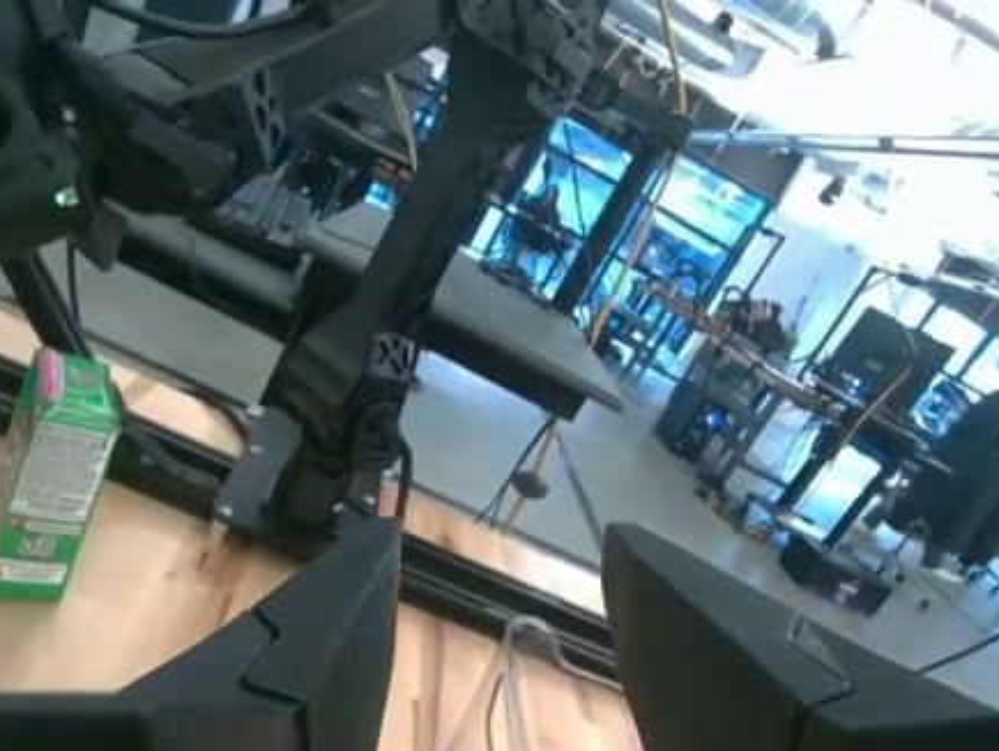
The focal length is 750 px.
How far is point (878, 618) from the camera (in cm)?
392.8
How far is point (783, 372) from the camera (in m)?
4.66
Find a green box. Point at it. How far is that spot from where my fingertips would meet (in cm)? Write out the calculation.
Where the fingertips would meet: pixel (521, 546), depth ≈ 10.9 cm
Green box: pixel (67, 415), depth ≈ 37.0 cm
Forward = object depth − fingertip depth = 37.0 − 10.9 = 26.1 cm
Right of the fingertips ≈ -20.0 cm
Down from the fingertips ≈ -2.0 cm
Total distance = √(forward² + right² + down²) = √(26.1² + (-20.0)² + (-2.0)²) = 32.9 cm
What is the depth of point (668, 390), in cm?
550.1
